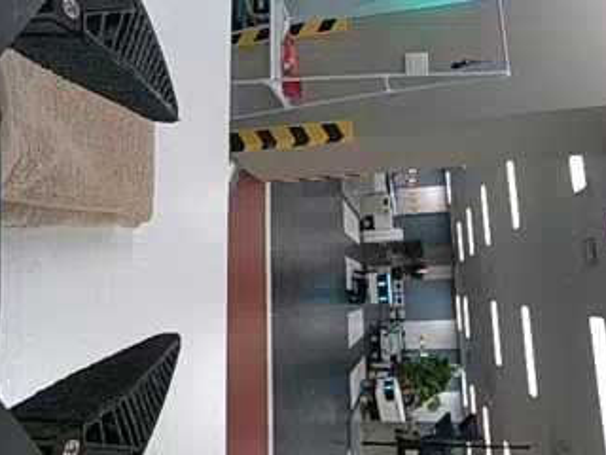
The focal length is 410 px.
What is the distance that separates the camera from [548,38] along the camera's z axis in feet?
6.448

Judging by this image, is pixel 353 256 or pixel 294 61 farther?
pixel 353 256

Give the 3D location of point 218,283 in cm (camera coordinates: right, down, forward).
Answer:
(-11.3, 7.6, 57.7)

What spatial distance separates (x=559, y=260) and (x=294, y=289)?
9.654 feet

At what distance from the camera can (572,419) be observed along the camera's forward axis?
415.3 centimetres

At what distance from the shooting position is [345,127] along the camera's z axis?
221.2 cm

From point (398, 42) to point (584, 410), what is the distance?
401.2 cm

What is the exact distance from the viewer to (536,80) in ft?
6.385

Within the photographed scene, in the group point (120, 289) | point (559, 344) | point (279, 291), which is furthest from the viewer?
point (559, 344)

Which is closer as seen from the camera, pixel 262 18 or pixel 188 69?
pixel 188 69

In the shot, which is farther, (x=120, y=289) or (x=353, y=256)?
(x=353, y=256)

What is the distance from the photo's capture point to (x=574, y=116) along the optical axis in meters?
1.960

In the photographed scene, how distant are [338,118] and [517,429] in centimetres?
669.1

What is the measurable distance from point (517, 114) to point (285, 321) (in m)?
2.496

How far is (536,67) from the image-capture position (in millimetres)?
1957

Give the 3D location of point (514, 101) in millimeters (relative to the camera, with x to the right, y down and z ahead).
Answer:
(1063, -635, 1963)

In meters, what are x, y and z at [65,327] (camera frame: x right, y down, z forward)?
(-0.184, 0.077, 0.338)

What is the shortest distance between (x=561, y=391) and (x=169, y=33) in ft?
17.891

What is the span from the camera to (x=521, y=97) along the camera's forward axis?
1956 millimetres

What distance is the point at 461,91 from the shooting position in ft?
6.693

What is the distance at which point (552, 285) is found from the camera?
179.60 inches

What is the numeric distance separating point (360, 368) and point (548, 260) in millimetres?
3871

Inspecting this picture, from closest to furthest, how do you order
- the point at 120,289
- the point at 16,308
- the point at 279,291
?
the point at 16,308 → the point at 120,289 → the point at 279,291
